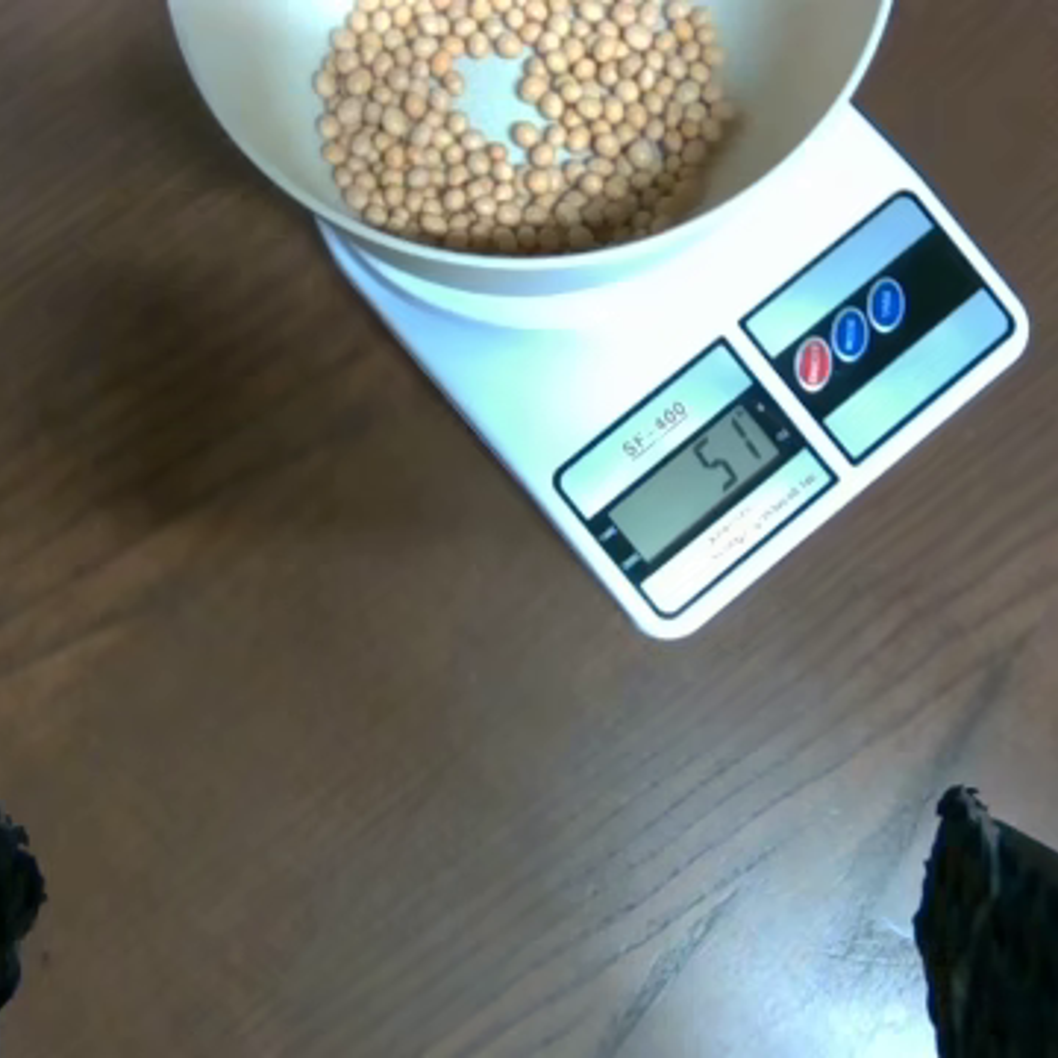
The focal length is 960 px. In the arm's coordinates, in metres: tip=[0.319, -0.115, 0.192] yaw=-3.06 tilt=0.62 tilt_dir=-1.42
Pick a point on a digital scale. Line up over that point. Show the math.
Digital scale: pixel (695, 398)
Spot straight below the gripper: (510, 743)
Offset right in the image ≈ 0.055 m
Offset up in the image ≈ 0.103 m
Image right, in the arm's axes = (cos(yaw), sin(yaw)) = (cos(-3.06), sin(-3.06)) = (-0.997, -0.082)
Image up, in the arm's axes = (-sin(yaw), cos(yaw)) = (0.082, -0.997)
Move = offset right × image right + offset up × image up = 0.055 × (-0.997, -0.082) + 0.103 × (0.082, -0.997) = (-0.046, -0.107) m
Goal = tip + move = (0.319, -0.115) + (-0.046, -0.107) = (0.273, -0.222) m
Distance to move = √((-0.046)² + (-0.107)²) = 0.116 m
Lined up before the move (within 0.02 m)? 0.116 ≥ 0.02, so no
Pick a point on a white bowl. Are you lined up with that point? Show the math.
White bowl: pixel (263, 45)
Spot straight below the gripper: (510, 743)
Offset right in the image ≈ -0.067 m
Offset up in the image ≈ 0.186 m
Image right, in the arm's axes = (cos(yaw), sin(yaw)) = (cos(-3.06), sin(-3.06)) = (-0.997, -0.082)
Image up, in the arm's axes = (-sin(yaw), cos(yaw)) = (0.082, -0.997)
Move = offset right × image right + offset up × image up = -0.067 × (-0.997, -0.082) + 0.186 × (0.082, -0.997) = (0.082, -0.180) m
Goal = tip + move = (0.319, -0.115) + (0.082, -0.180) = (0.401, -0.295) m
Distance to move = √(0.082² + (-0.180)²) = 0.198 m
Lined up (within 0.02 m)? 0.198 ≥ 0.02, so no
